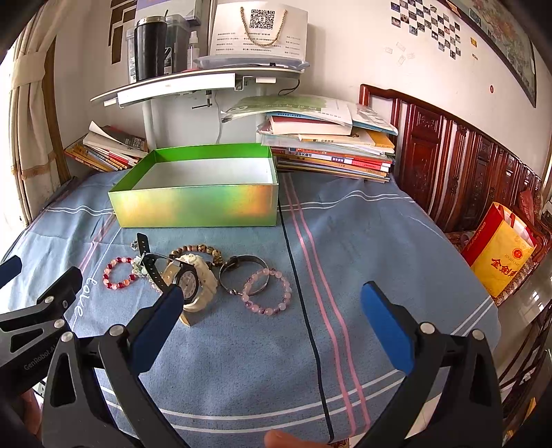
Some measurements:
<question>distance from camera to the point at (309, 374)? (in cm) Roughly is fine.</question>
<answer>Approximately 16cm.</answer>
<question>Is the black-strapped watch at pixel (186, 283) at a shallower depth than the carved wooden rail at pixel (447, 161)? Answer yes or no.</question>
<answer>Yes</answer>
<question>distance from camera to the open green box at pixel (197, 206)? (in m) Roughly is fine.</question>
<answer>Maybe 0.29m.</answer>
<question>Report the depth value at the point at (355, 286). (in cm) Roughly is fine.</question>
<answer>24cm, roughly.</answer>
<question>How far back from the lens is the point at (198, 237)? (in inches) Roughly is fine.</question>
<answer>That's 12in.</answer>
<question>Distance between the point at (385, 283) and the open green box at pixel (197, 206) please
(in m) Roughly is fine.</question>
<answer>The distance is about 0.28m.</answer>
